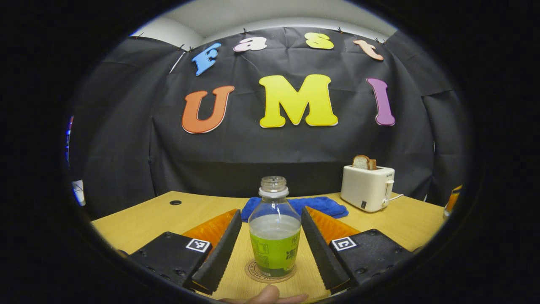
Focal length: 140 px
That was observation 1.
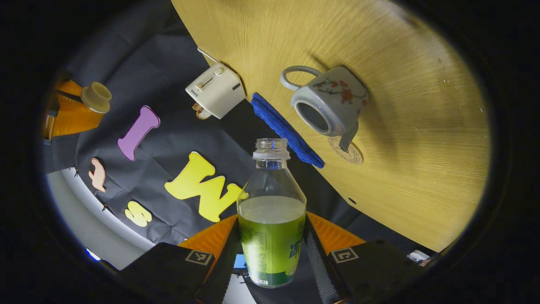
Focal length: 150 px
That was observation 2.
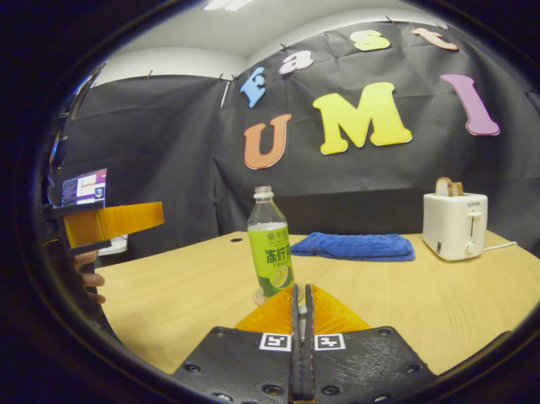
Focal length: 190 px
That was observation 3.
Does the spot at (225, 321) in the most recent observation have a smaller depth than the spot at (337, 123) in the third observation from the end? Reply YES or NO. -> YES
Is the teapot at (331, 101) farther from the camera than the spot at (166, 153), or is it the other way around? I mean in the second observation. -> spot at (166, 153)
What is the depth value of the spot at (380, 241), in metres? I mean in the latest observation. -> 0.413
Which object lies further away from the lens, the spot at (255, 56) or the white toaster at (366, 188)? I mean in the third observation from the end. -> spot at (255, 56)
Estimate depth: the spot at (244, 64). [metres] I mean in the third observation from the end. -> 0.571
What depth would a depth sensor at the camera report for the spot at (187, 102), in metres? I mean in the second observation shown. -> 0.556
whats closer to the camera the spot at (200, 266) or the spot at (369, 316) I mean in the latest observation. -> spot at (369, 316)
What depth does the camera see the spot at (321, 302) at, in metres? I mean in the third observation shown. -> 0.101
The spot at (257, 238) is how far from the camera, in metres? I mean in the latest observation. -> 0.249
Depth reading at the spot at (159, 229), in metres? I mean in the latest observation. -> 0.898
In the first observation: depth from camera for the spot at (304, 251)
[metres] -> 0.195
